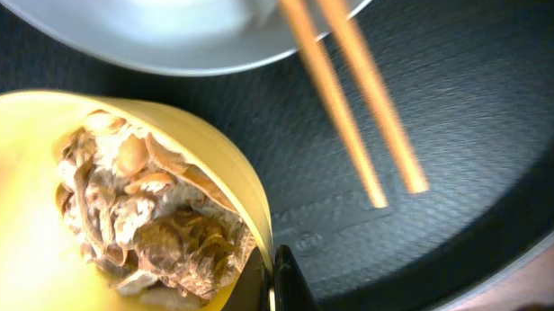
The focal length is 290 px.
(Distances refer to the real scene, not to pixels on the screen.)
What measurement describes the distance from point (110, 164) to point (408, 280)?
172 millimetres

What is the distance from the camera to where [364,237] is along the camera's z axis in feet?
0.53

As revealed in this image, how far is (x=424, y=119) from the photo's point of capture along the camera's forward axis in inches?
5.52

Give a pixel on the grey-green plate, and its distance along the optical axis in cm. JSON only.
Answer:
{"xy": [184, 31], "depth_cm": 12.0}

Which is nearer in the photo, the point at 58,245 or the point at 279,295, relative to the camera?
the point at 279,295

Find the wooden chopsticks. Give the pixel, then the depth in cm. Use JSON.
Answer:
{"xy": [335, 102], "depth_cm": 13.0}

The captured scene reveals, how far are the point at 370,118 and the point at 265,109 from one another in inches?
1.96

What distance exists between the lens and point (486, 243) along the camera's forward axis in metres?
0.16

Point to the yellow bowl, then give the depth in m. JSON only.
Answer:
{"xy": [22, 219], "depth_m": 0.119}

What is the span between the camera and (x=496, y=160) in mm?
149

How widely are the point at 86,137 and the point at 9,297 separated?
6.9 cm

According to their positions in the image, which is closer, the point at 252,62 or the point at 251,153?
the point at 252,62

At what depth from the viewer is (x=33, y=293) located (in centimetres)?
11.9

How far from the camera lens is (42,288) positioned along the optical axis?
0.399ft

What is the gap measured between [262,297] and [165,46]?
0.338ft

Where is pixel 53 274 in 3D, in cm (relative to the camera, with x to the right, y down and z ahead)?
(-9.8, 5.2, 12.6)

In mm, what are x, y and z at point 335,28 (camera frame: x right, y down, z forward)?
(23, -50, 115)

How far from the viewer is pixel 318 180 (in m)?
0.15

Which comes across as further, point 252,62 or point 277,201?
point 277,201

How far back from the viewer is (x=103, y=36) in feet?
0.37
